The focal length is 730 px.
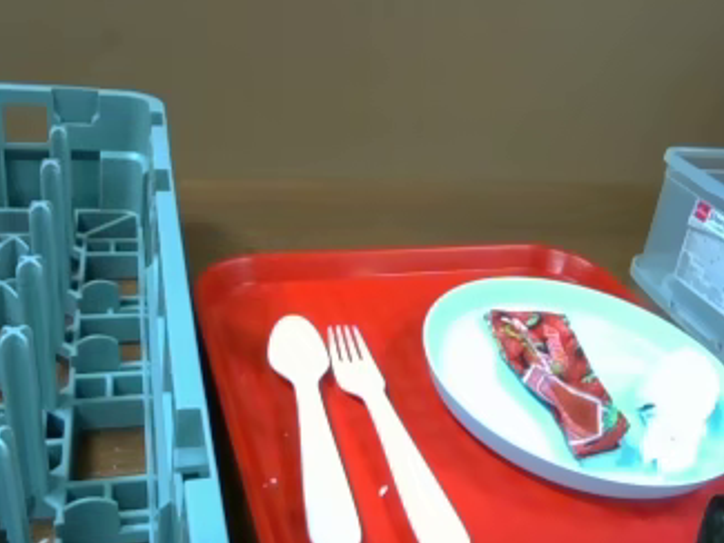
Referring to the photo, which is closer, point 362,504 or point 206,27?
point 362,504

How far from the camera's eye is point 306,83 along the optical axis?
23.40 inches

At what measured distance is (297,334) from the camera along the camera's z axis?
1.338 feet

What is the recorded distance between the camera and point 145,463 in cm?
32.2

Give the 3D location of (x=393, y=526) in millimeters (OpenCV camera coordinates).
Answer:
(13, 111, 314)

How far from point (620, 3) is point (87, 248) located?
493mm

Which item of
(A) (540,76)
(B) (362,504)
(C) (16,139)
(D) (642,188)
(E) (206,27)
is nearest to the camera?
(B) (362,504)

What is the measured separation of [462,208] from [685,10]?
0.279 meters

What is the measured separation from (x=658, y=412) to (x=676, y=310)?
0.124m

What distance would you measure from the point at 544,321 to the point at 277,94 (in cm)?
28.8

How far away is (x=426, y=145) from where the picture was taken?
656mm

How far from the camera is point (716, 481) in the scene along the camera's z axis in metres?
0.371

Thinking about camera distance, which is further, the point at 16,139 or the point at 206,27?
the point at 206,27

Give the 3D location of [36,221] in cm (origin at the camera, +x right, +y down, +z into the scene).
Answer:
(-16.6, -2.6, 36.6)

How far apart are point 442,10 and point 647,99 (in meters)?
0.238

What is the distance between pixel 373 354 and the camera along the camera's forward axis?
422 mm

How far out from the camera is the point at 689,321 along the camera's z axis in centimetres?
49.8

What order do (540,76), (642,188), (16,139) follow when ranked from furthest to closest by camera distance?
1. (642,188)
2. (540,76)
3. (16,139)

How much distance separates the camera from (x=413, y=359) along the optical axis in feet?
1.390

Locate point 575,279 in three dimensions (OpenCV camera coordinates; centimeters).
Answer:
(15.7, 0.6, 53.5)

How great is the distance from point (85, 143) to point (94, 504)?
27.5 centimetres

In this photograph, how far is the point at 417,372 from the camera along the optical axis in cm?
41.3
